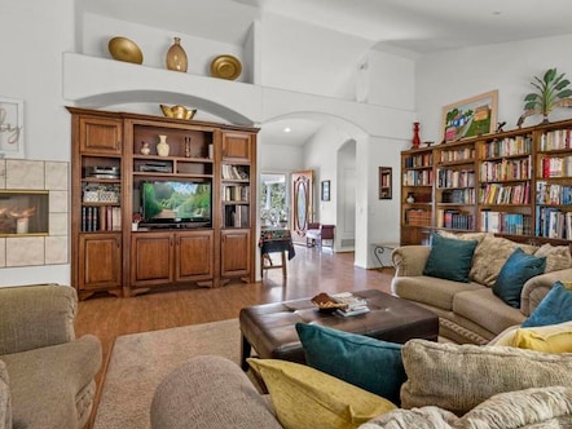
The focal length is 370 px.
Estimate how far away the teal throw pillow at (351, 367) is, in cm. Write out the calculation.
Endpoints: (303, 350), (406, 376)
Real size ≈ 27.6 cm
Size in the image = √((406 − 303)² + (376 − 350)²) = 106 px
Depth = focal length × real size / size in the image = 370 × 27.6 / 106 = 96.3 cm
